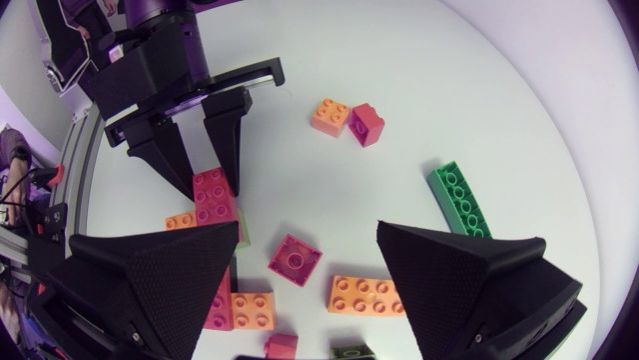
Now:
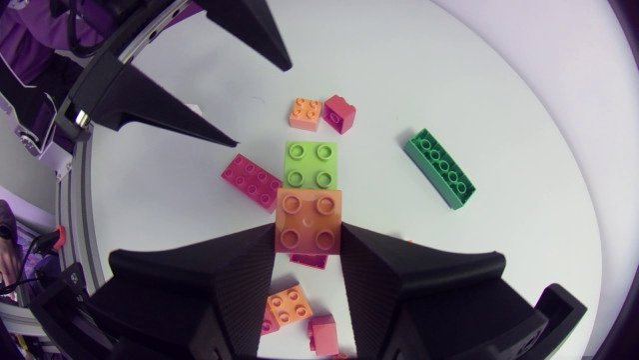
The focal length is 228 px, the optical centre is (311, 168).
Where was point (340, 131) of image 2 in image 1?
[363, 144]
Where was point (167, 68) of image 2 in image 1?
[206, 43]
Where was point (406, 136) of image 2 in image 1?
[432, 166]
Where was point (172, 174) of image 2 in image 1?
hidden
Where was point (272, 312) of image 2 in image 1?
[231, 310]
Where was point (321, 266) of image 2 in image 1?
[300, 283]
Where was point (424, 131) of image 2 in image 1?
[453, 164]
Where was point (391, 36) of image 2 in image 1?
[439, 61]
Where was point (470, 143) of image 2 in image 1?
[498, 190]
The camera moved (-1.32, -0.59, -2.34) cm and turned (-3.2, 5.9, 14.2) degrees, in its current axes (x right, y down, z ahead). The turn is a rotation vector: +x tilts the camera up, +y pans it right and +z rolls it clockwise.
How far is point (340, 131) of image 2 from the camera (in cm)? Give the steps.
Match in image 1: (363, 144)
Lens distortion: small
With the camera's turn undone = (363, 144) rotated by (3.2, -5.9, -14.2) degrees = (330, 123)
Parallax in x = 330 - 340 = -10 px
Pixels from centre = 330 - 311 = 19 px
Depth = (focal length · move right - pixels from centre · move ahead) / parallax = (228 · (-1.32) - 19 · (-2.34)) / (-10) = (-300.96 - (-44.46)) / (-10) = -256.5 / (-10) = 25.6 cm
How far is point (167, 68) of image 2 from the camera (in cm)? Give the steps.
Match in image 1: (206, 43)
Lens distortion: too large to triangulate
Depth by eye ≈ 32.6 cm
